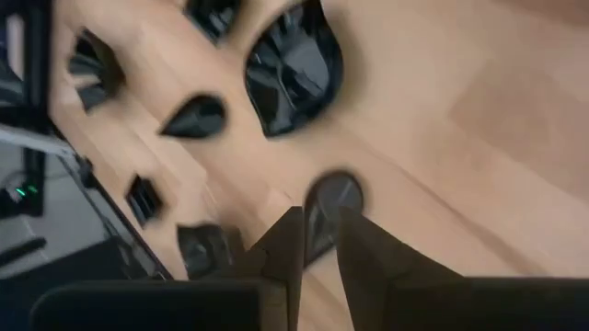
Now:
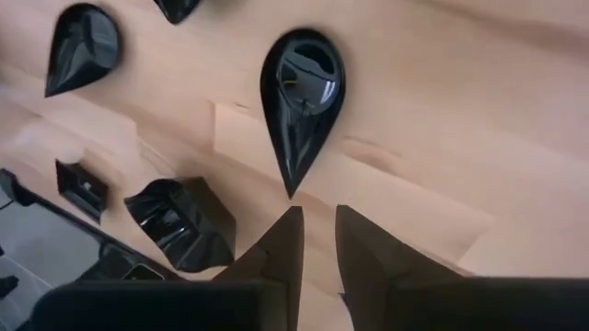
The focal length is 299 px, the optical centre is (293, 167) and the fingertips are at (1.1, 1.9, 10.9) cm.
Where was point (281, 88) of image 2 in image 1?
[318, 201]
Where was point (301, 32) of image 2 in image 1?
[341, 172]
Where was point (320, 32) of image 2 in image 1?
[353, 176]
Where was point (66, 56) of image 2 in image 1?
[182, 117]
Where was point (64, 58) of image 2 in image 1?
[181, 117]
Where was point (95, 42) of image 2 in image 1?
[202, 116]
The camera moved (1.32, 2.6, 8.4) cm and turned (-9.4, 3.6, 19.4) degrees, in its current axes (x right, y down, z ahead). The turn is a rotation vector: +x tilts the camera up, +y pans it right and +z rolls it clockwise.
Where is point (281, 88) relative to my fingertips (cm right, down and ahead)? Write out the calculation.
In image 1: (318, 201)
Lens distortion: small
With the camera's turn undone = (318, 201) rotated by (9.4, -3.6, -19.4) degrees = (301, 146)
Shift in y = 146 - 88 = 58 px
Pixels from centre = 146 - 167 = -21 px
Depth = (focal length * move down - pixels from centre * move ahead) / shift = (299 * 2.6 - (-21) * 8.4) / 58 = (777.4 - (-176.4)) / 58 = 953.8 / 58 = 16.4 cm
Right of the camera = (x - centre x) * depth / focal length = (281 - 293) * 16.4 / 299 = -0.7 cm
Down from the camera = (y - centre y) * depth / focal length = (88 - 167) * 16.4 / 299 = -4.3 cm
Offset = (right, down, depth) - fingertips = (-0.7, -4.3, 16.4) - (1.1, 1.9, 10.9) = (-1.8, -6.2, 5.5) cm
If I closed now, would that point be between the fingertips? no
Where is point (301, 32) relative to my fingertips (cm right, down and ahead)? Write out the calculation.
In image 1: (341, 172)
Lens distortion: small
With the camera's turn undone = (341, 172) rotated by (9.4, -3.6, -19.4) degrees = (313, 110)
Shift in y = 110 - 32 = 78 px
Pixels from centre = 110 - 167 = -57 px
Depth = (focal length * move down - pixels from centre * move ahead) / shift = (299 * 2.6 - (-57) * 8.4) / 78 = (777.4 - (-478.8)) / 78 = 1256.2 / 78 = 16.1 cm
Right of the camera = (x - centre x) * depth / focal length = (301 - 293) * 16.1 / 299 = 0.4 cm
Down from the camera = (y - centre y) * depth / focal length = (32 - 167) * 16.1 / 299 = -7.3 cm
Offset = (right, down, depth) - fingertips = (0.4, -7.3, 16.1) - (1.1, 1.9, 10.9) = (-0.7, -9.2, 5.2) cm
If I closed now, would that point be between the fingertips? no
